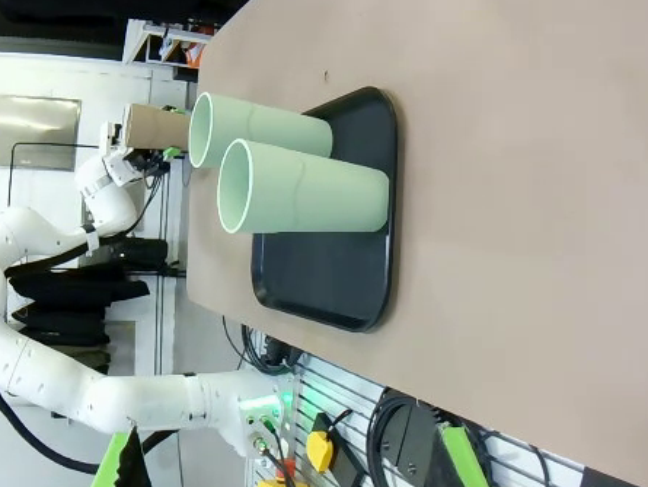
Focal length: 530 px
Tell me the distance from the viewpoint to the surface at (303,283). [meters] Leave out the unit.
0.687
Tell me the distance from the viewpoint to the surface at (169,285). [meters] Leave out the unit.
4.294
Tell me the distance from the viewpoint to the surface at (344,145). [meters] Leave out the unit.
0.618
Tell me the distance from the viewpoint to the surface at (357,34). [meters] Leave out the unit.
0.604
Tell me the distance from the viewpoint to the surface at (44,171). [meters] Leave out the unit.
3.763
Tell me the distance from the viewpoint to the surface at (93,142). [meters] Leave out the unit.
3.942
